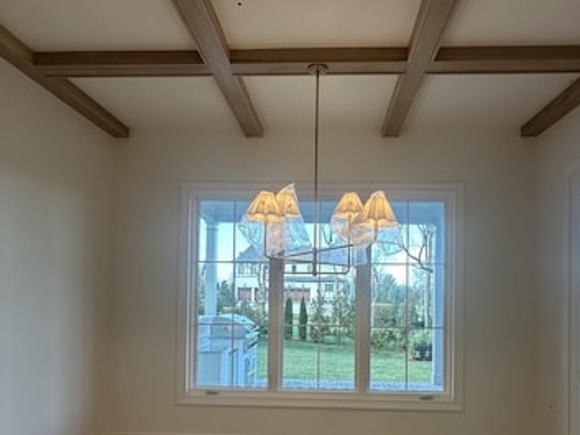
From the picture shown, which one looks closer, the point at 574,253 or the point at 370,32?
the point at 370,32

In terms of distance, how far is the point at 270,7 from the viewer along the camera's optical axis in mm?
2691

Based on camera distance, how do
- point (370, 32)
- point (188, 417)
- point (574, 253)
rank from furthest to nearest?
point (188, 417)
point (574, 253)
point (370, 32)

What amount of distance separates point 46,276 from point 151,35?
1.83m

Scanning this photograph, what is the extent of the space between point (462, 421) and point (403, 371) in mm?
667

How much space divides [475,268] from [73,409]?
143 inches

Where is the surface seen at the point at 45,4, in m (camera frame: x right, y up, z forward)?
(-1.29, 1.10, 2.74)

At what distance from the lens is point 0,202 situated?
9.98 ft

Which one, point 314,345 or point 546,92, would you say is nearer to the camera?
point 546,92

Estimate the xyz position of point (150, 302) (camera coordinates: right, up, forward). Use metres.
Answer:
(-1.29, -0.82, 4.30)

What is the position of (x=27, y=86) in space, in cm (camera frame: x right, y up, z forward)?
(-176, 85, 338)

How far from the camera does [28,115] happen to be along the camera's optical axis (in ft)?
11.1

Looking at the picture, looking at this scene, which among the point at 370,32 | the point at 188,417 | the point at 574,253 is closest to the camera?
the point at 370,32

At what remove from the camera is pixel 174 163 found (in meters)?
4.50

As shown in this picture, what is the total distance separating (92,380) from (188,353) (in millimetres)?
830

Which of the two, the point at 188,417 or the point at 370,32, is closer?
the point at 370,32

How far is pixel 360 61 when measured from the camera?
3.04 meters

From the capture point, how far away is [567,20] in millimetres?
2674

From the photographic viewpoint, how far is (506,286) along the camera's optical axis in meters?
4.04

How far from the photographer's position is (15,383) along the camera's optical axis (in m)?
3.02

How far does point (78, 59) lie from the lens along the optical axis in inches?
127

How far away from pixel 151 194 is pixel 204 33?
6.76 feet

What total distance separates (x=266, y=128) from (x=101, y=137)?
147cm
